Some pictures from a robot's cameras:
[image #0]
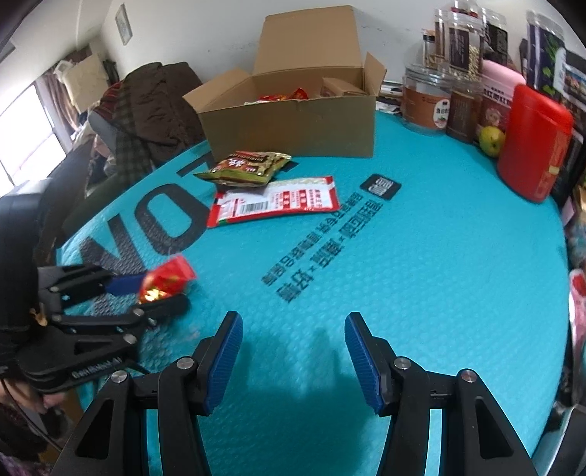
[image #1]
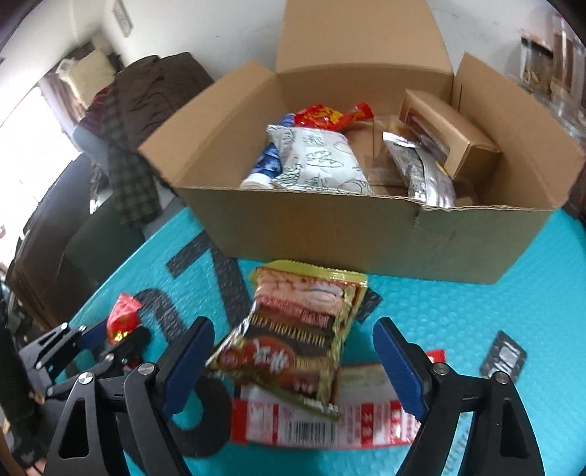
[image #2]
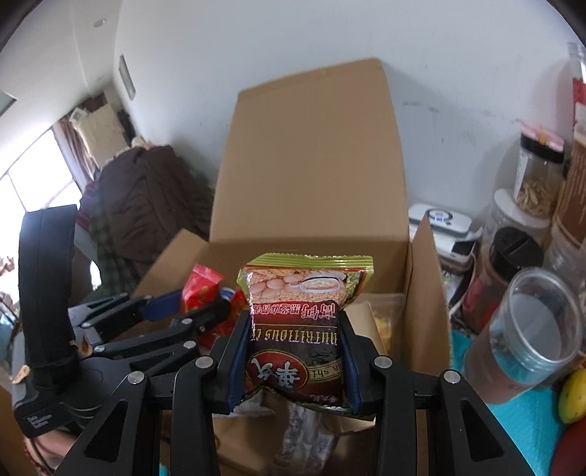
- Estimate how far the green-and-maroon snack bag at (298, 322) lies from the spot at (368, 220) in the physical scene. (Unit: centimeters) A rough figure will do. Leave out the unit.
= 15
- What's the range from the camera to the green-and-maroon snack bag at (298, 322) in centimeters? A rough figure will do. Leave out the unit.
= 10
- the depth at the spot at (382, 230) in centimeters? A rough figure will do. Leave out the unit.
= 21
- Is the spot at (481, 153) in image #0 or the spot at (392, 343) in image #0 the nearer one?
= spot at (392, 343) in image #0
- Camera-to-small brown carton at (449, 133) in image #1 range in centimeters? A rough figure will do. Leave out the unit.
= 14
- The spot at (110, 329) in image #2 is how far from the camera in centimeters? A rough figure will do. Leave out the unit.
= 13
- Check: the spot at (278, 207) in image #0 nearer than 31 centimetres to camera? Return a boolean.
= True
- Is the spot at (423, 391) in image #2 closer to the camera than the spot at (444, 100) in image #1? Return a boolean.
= True
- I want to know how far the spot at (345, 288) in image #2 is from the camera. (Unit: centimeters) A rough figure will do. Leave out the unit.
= 11
